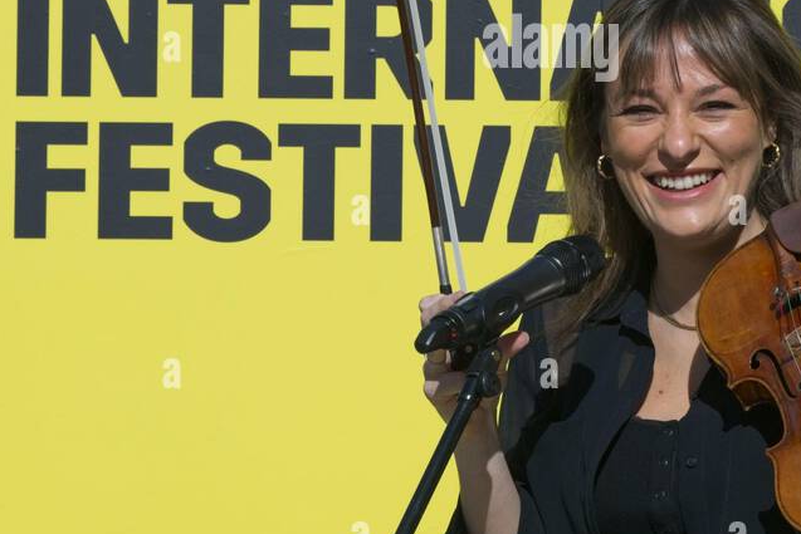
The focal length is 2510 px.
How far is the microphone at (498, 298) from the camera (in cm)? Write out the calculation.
Edges: (423, 355), (599, 244)
True span across the view: about 26.9 cm
Span in the image = sqrt((599 - 423)^2 + (355 - 244)^2) = 208 px
Distance = focal length * true span / span in the image = 2510 * 26.9 / 208 = 324.6 cm
